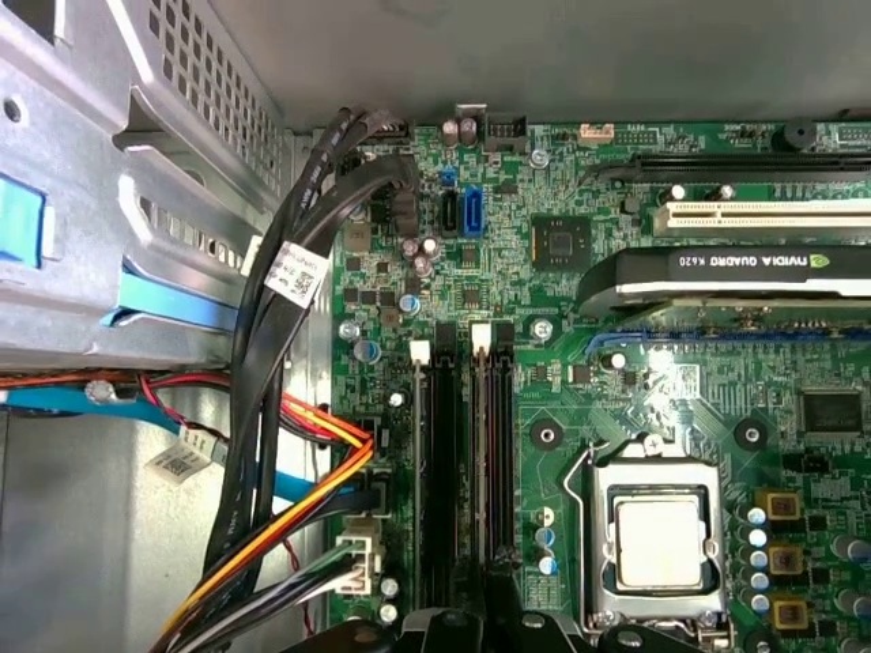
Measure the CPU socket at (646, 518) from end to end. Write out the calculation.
Physical size ≈ 6.2 cm
Edge pixels: (642, 441), (652, 621)
Size in pixels = √((652 - 642)² + (621 - 441)²) = 180 px
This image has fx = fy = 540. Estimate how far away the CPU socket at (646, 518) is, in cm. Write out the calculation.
Distance from the camera = focal length × physical size / size in pixels = 540 × 6.2 / 180 = 18.6 cm
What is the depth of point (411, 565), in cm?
19.1
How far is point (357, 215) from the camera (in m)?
0.205
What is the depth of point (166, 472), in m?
0.156
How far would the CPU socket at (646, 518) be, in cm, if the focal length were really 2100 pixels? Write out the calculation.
Distance from the camera = focal length × physical size / size in pixels = 2100 × 6.2 / 180 = 72.3 cm
